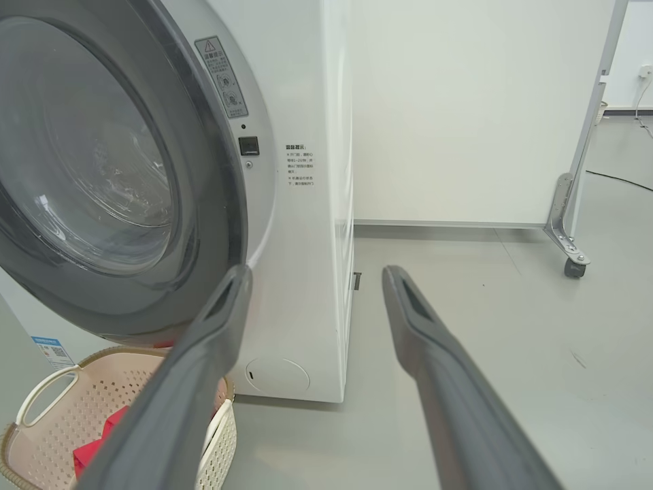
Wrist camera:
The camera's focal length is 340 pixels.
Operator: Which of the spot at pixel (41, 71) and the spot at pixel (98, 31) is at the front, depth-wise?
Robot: I'd say the spot at pixel (98, 31).
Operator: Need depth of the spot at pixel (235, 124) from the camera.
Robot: Roughly 37.5 cm from the viewpoint.
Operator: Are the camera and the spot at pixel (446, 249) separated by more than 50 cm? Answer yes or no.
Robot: Yes.
